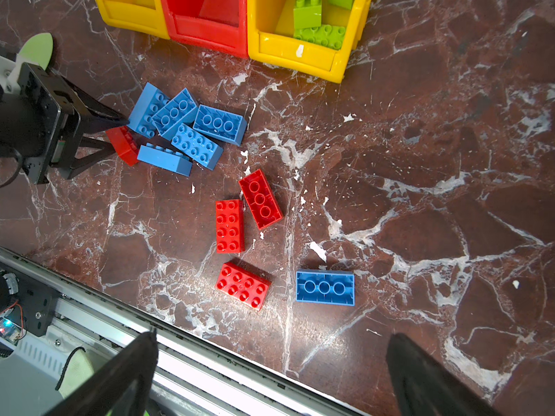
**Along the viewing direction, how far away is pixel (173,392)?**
31.4 centimetres.

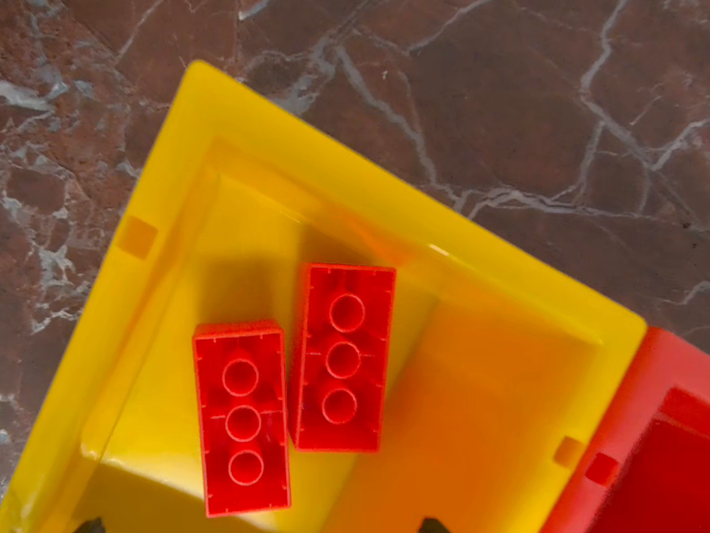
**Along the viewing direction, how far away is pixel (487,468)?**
12.4 centimetres.

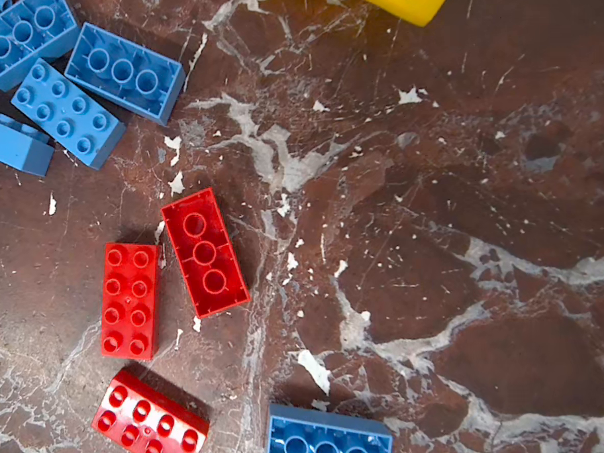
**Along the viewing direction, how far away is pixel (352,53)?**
28.3 centimetres.

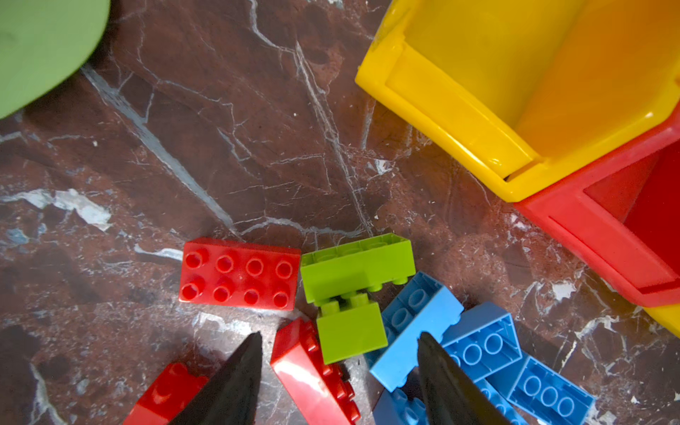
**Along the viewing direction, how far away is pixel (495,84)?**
17.0 centimetres.

